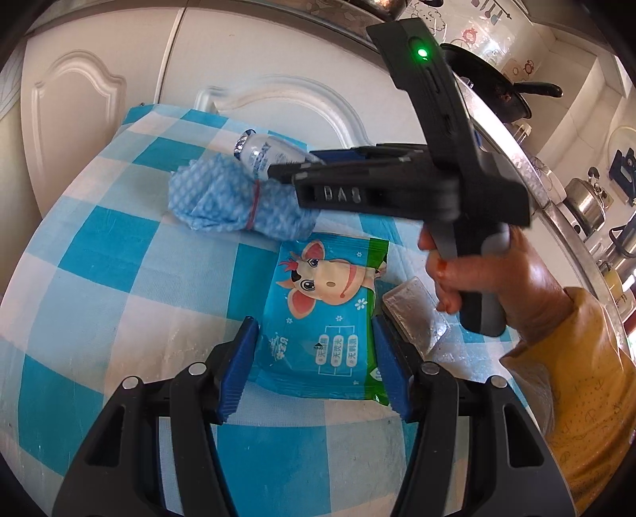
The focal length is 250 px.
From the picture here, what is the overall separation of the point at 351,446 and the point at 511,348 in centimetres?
31.9

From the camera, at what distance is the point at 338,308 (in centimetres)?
12.5

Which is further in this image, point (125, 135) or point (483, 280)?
point (125, 135)

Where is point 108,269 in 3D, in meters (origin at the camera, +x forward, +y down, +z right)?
(0.101, 0.005, -0.116)

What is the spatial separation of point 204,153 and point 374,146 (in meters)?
0.157

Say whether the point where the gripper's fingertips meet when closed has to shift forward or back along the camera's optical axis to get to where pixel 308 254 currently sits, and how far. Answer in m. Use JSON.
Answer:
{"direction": "forward", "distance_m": 0.022}

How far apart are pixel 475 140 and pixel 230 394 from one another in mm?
137

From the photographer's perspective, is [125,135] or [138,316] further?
[125,135]

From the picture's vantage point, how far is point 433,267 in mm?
153

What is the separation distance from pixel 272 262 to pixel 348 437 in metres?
0.120

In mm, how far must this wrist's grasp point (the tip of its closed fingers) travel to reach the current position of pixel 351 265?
42

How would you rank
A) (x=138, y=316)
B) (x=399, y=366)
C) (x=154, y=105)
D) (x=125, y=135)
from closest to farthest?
(x=399, y=366) < (x=138, y=316) < (x=125, y=135) < (x=154, y=105)

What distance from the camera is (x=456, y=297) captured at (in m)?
0.149

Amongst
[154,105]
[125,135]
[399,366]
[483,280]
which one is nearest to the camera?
[399,366]

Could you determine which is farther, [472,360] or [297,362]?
[472,360]

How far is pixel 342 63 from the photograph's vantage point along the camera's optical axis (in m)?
0.233

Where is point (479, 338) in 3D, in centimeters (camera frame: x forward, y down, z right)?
(23.0, 9.3, 19.5)

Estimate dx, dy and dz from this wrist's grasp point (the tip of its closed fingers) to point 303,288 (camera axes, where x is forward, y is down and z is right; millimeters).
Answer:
(3, -19, -6)

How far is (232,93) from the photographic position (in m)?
0.254

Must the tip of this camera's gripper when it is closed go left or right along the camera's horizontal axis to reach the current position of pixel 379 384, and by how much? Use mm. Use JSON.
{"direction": "right", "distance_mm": 30}

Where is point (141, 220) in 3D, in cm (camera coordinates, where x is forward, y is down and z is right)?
(13.0, -2.6, -11.4)

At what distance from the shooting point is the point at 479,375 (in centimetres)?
19.1

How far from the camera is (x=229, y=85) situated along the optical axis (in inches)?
9.63

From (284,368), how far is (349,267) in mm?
72

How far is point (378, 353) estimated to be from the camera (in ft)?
0.338

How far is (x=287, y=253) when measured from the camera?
0.152m
